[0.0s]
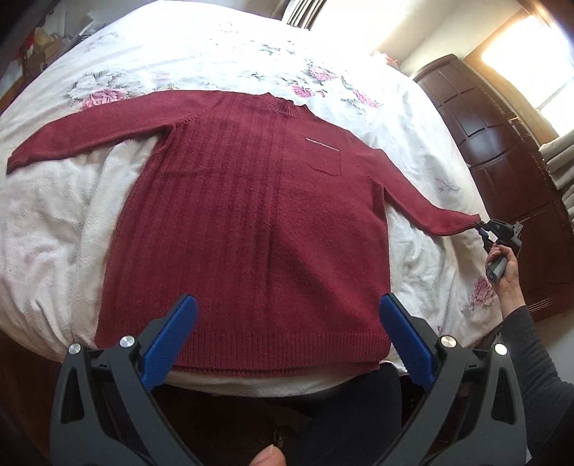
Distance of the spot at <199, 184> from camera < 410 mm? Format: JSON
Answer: {"value": true}
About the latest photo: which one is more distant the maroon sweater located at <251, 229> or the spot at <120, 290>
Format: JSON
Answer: {"value": "maroon sweater located at <251, 229>"}
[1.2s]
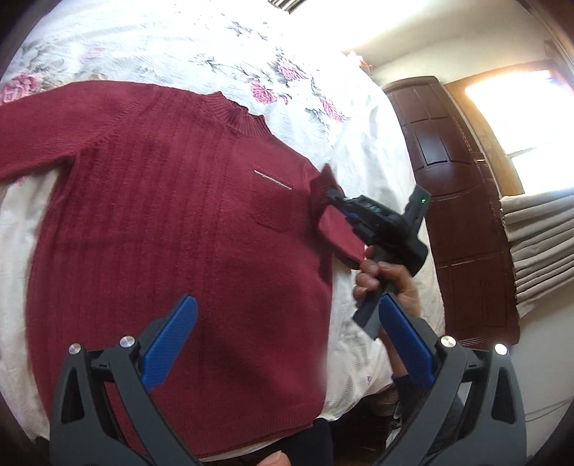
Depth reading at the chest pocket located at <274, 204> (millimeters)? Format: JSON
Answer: {"value_mm": 368}
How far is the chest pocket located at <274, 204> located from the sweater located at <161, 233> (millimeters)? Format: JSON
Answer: {"value_mm": 193}
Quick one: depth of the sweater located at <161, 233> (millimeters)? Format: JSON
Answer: {"value_mm": 232}
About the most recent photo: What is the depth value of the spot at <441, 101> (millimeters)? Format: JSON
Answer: {"value_mm": 1011}
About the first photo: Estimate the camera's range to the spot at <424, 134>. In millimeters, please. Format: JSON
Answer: {"value_mm": 727}
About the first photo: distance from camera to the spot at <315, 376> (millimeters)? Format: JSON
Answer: {"value_mm": 286}
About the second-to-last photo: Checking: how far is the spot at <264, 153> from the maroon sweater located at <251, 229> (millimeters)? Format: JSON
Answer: {"value_mm": 160}
